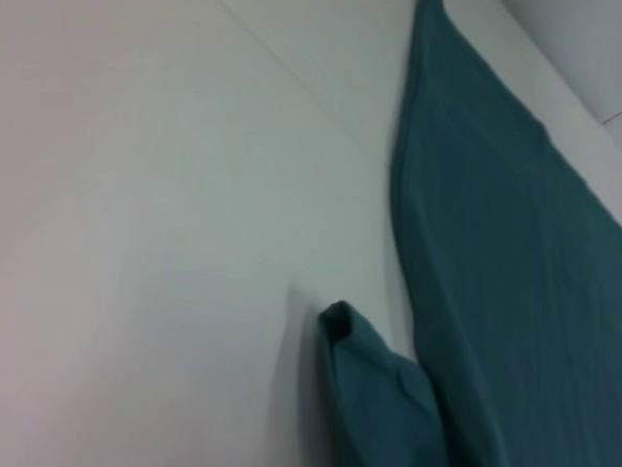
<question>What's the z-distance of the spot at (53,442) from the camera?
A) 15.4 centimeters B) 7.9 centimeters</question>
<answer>A</answer>
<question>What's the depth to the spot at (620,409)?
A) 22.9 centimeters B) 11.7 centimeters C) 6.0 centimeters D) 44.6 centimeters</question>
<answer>D</answer>
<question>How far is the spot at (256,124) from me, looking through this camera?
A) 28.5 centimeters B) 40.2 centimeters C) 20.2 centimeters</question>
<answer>A</answer>
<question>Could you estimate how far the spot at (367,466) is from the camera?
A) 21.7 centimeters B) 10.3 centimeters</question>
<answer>A</answer>
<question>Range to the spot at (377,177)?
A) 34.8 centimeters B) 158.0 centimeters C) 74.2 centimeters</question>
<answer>A</answer>
